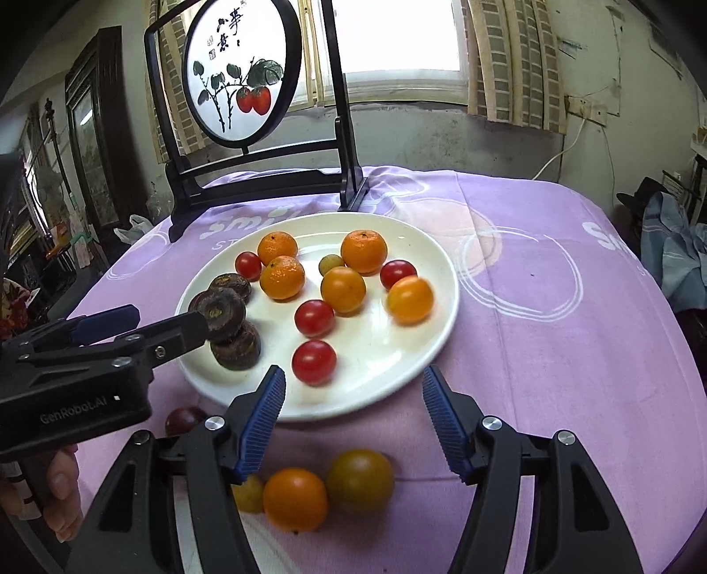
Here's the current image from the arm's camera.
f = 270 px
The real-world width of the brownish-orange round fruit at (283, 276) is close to 0.042 meters.
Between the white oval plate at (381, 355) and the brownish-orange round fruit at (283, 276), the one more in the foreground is the white oval plate.
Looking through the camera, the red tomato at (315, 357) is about 0.169 meters away.
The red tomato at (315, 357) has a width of 0.028 meters.
